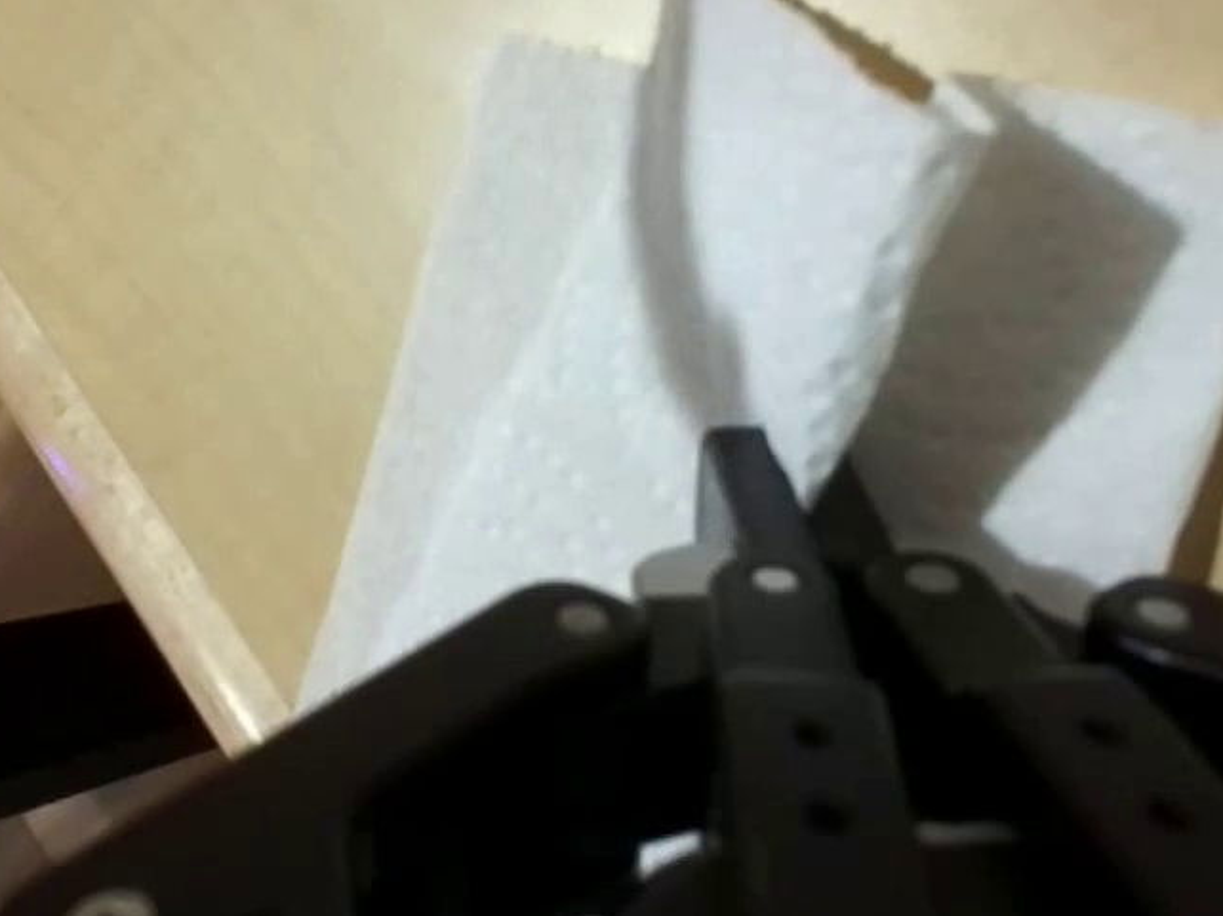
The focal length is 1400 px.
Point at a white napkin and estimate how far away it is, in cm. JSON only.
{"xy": [747, 244], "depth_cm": 16.9}
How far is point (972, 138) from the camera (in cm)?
15.3
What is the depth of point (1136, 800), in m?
0.090
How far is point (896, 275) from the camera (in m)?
0.156
